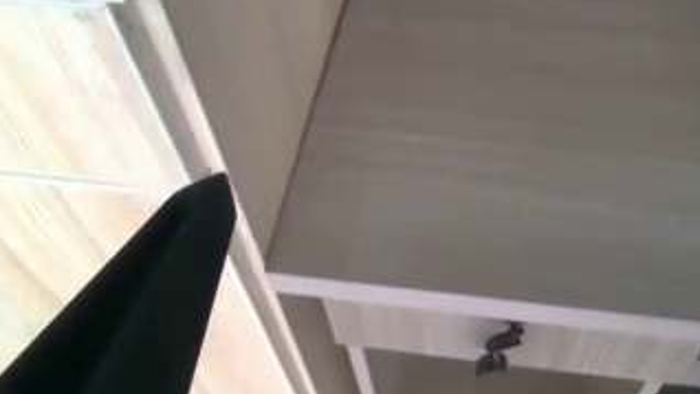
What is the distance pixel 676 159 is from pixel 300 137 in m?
0.29

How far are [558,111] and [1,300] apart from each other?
1.500ft

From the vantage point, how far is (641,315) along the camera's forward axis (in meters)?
0.46

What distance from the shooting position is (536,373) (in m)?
1.06

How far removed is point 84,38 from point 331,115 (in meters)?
0.28

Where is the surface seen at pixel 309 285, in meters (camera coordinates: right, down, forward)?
(-0.026, 0.061, 0.509)

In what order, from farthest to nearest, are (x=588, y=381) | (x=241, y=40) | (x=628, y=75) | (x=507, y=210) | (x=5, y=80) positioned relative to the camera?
(x=588, y=381)
(x=628, y=75)
(x=507, y=210)
(x=241, y=40)
(x=5, y=80)

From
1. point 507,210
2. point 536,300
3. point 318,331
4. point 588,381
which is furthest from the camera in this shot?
point 588,381

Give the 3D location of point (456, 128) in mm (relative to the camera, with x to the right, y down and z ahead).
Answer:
(85, -52, 568)

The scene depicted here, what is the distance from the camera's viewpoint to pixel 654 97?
0.57m

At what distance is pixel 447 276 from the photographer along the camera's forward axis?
0.49m

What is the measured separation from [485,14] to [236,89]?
11.74 inches

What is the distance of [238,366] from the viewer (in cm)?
63.0

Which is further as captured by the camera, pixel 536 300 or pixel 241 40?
pixel 536 300

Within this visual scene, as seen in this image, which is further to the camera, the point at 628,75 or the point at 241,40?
the point at 628,75

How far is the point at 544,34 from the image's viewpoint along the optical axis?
2.044ft

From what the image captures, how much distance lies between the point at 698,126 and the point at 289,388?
0.41 m

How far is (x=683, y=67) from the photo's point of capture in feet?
1.93

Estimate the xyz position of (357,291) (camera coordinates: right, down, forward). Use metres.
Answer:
(0.007, 0.065, 0.502)

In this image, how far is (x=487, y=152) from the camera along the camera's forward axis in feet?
1.81

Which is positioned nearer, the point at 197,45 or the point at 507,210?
the point at 197,45

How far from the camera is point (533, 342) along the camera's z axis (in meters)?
0.56

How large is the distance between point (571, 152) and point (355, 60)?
19.6cm
